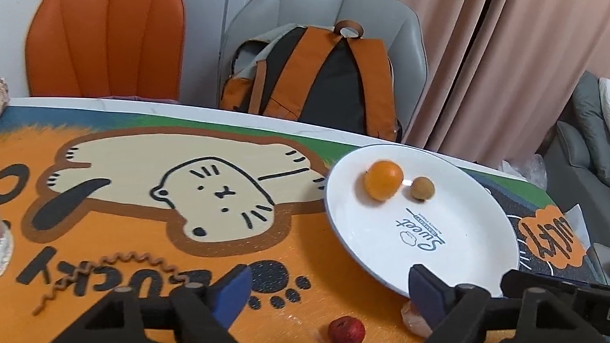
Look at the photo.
narrower than 8 cm, the tangerine at x=383, y=178?
[a] Yes
[b] No
Answer: [a] Yes
which is deeper the small round brown fruit at x=345, y=331 or the backpack at x=306, y=74
[a] the small round brown fruit
[b] the backpack
Answer: [b] the backpack
Depth-wise, which is further back, the tangerine at x=383, y=178 or the wavy brown hairband at x=121, y=257?
[a] the wavy brown hairband
[b] the tangerine
Answer: [b] the tangerine
